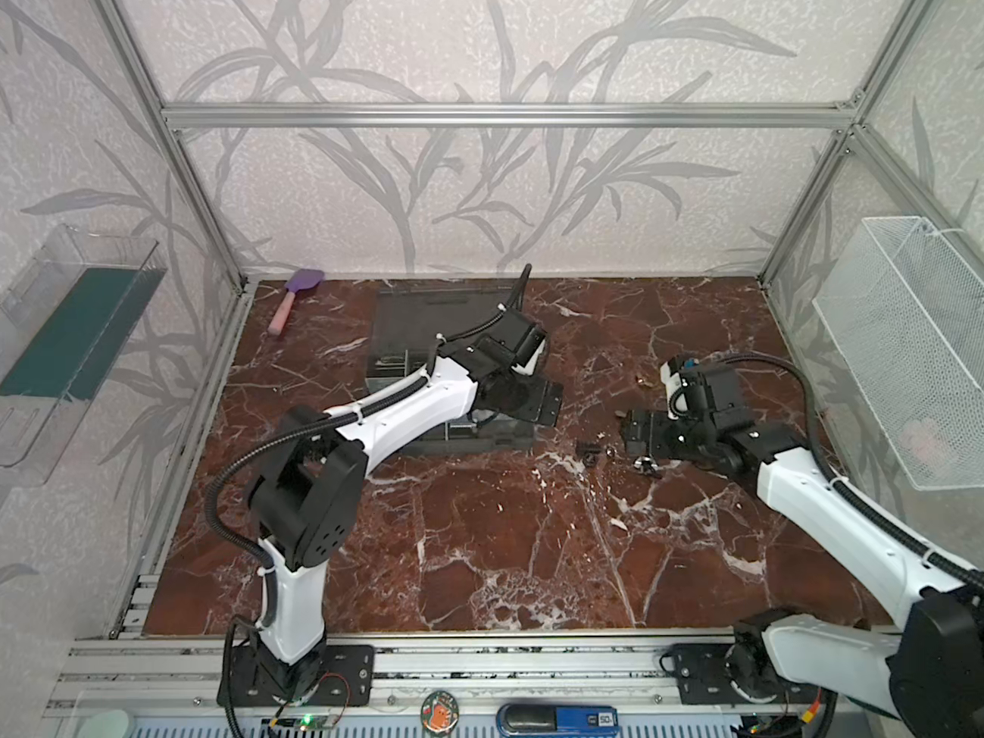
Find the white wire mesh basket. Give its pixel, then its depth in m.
(944, 409), 0.787 m
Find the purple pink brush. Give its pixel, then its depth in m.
(305, 277), 1.255 m
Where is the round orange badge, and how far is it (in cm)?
(441, 710), 72.2 cm
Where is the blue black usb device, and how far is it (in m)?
(520, 718), 0.673 m
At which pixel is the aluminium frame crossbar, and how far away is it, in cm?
(795, 117), 96.5 cm
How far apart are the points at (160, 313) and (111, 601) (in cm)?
46.9
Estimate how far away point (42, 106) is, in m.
0.733
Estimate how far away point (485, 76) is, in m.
0.942
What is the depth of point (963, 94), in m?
0.784
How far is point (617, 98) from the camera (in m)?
0.974
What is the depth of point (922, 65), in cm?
85.7
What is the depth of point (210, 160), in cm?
104.3
